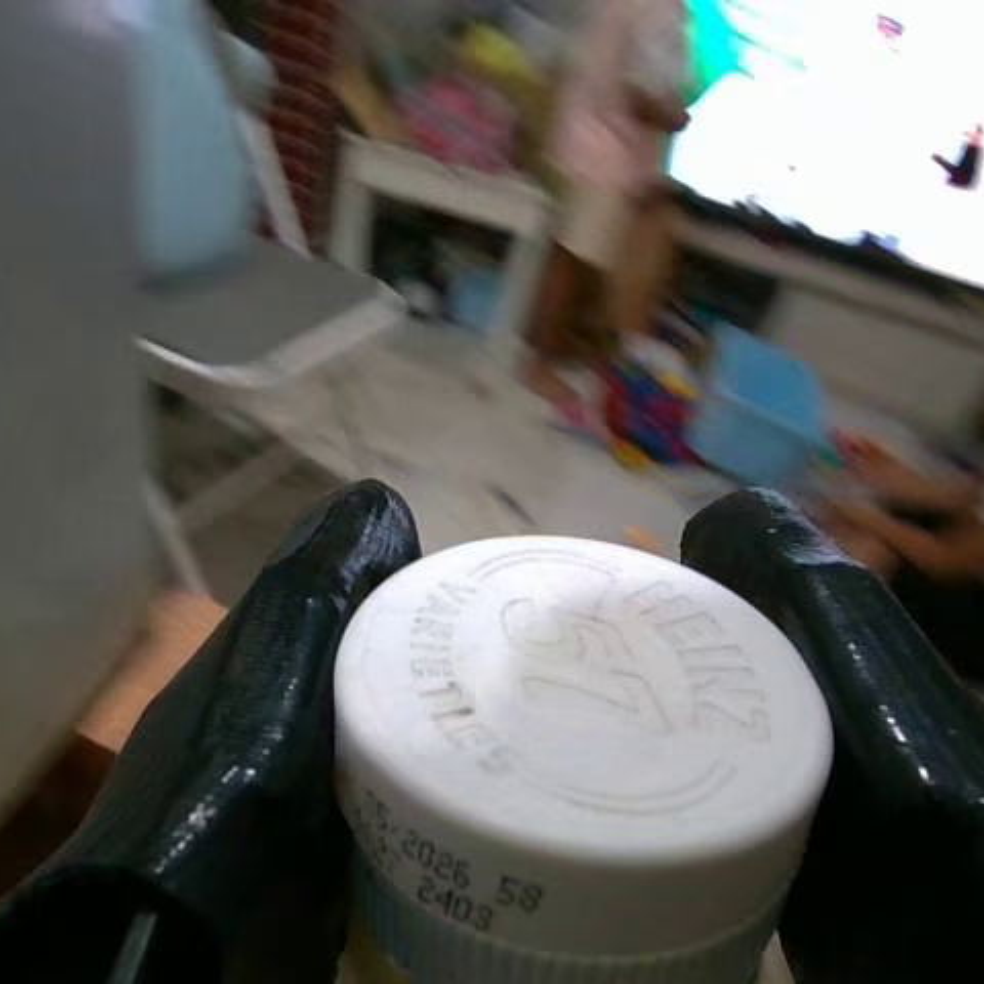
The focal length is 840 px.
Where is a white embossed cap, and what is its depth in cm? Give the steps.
Position in the image: (587, 739)
Opposite edges: (339, 760), (829, 760)
Apparent span = 829 − 339 = 490 px
True span ≈ 3.5 cm
Depth = focal length × true span / apparent span = 840 × 3.5 / 490 = 6.0 cm
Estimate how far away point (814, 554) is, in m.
0.080
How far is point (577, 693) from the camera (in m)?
0.062
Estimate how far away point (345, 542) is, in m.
0.079
